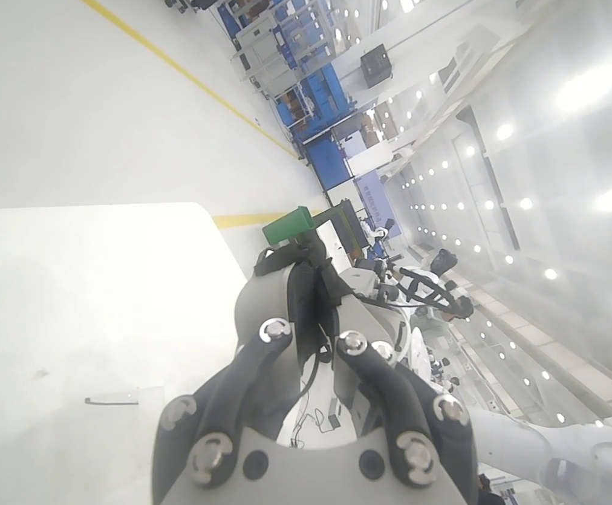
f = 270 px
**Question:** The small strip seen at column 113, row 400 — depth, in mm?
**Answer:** About 333 millimetres.

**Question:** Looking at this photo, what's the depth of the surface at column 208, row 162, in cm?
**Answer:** About 242.6 centimetres.

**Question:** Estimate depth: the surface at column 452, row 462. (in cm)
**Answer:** About 5.8 centimetres.

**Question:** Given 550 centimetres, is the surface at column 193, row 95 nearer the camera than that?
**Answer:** Yes.

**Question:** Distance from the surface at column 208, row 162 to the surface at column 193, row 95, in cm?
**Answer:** About 81.0 centimetres.

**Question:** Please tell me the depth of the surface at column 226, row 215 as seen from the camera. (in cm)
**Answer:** About 228.9 centimetres.

